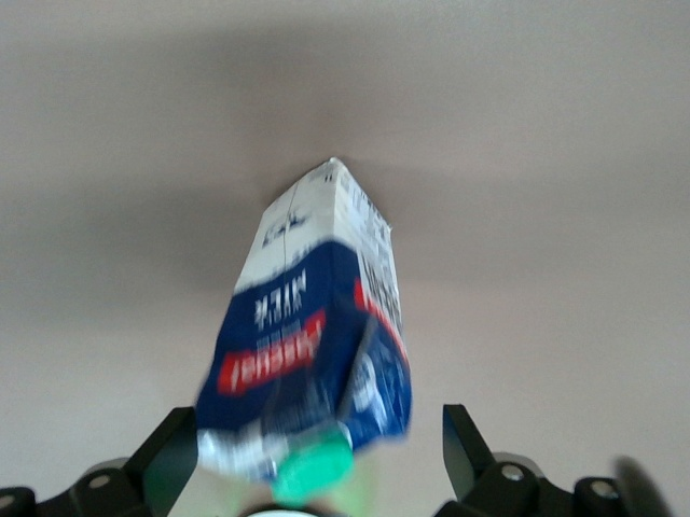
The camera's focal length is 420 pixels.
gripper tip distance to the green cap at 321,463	1.9 centimetres
